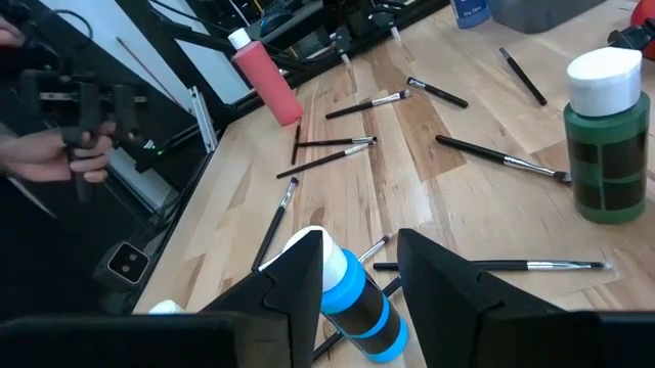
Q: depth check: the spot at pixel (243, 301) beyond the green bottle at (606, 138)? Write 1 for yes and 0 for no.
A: 0
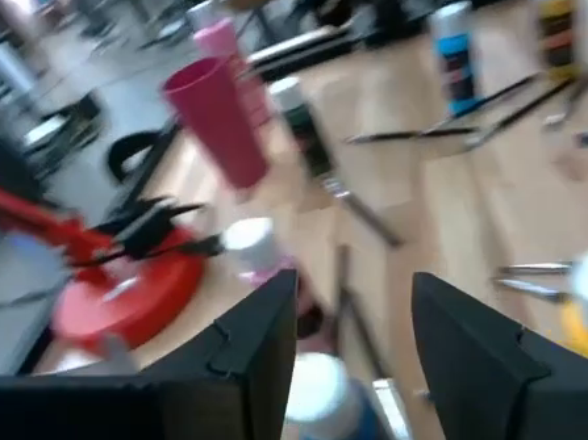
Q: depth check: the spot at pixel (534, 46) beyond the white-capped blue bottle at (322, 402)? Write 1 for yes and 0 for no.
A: 1
